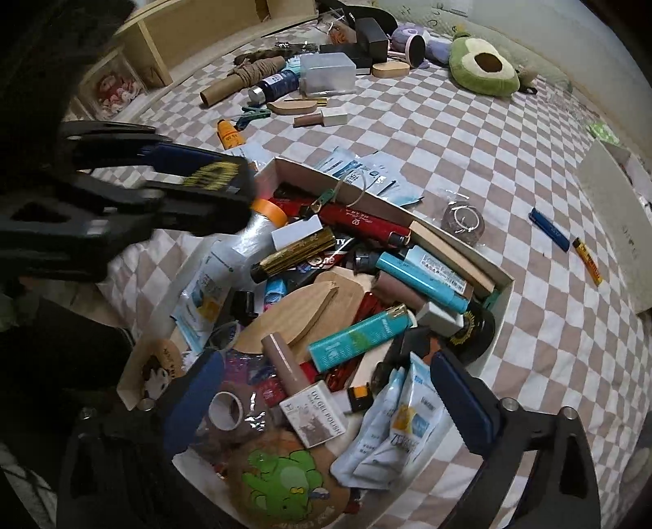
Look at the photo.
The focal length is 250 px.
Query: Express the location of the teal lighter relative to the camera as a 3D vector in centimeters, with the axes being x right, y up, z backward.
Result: (0.4, -4.9, -17.3)
